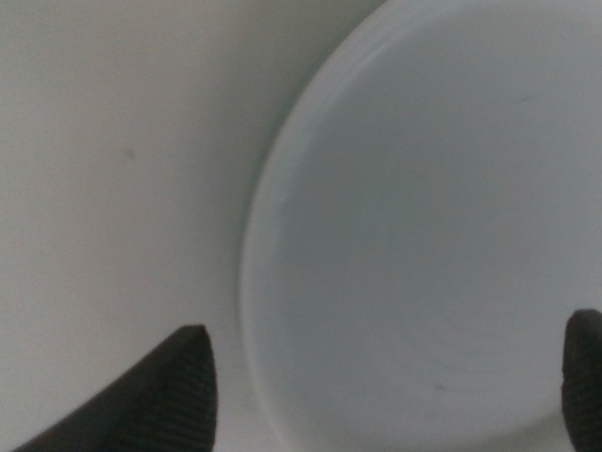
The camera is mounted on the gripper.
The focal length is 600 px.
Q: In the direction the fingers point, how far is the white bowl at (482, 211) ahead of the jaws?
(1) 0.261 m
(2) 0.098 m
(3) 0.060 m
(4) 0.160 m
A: (2)
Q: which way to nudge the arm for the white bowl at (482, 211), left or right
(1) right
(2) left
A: (1)
